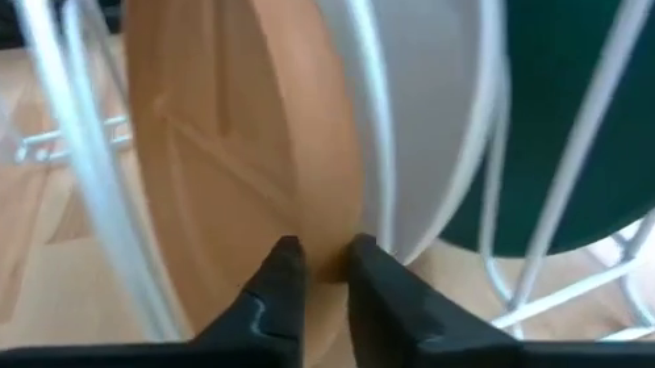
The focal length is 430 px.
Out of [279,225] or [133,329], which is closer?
[279,225]

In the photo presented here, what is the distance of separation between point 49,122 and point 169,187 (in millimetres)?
214

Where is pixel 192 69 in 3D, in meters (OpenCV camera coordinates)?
(-0.052, -0.045, 0.162)

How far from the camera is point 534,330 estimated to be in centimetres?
21.4

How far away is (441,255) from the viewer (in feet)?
0.799

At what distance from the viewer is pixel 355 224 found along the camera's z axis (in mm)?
99

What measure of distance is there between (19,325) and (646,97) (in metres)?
0.283

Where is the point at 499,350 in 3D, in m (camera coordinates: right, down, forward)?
(0.017, 0.016, 0.042)

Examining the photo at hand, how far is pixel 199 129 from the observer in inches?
6.73

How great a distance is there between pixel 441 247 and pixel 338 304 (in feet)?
0.519

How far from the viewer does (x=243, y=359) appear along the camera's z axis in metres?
0.035

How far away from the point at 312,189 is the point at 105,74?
0.372m

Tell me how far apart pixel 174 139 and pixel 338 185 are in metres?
0.121

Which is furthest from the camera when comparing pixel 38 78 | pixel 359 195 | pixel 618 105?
pixel 38 78

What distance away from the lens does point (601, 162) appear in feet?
0.482

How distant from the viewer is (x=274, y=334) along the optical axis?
0.198 ft

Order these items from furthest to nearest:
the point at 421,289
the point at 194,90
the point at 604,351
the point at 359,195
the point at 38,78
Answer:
the point at 38,78, the point at 194,90, the point at 359,195, the point at 421,289, the point at 604,351

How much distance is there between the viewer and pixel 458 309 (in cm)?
7.1

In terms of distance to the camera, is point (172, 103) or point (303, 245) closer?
point (303, 245)

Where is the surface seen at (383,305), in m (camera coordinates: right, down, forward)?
(0.010, 0.021, 0.075)

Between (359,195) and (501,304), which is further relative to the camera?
(501,304)

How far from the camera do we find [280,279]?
0.079 metres

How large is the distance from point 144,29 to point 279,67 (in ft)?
0.385
